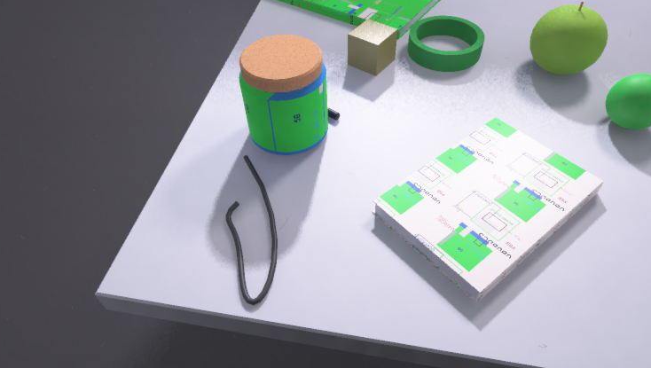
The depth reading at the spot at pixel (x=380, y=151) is forty-nine centimetres.
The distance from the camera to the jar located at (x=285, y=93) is forty-three centimetres.
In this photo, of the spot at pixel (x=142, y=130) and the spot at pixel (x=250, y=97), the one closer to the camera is the spot at pixel (x=250, y=97).
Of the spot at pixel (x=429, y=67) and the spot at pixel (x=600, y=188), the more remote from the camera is the spot at pixel (x=429, y=67).
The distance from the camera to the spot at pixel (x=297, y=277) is thirty-nine centimetres.
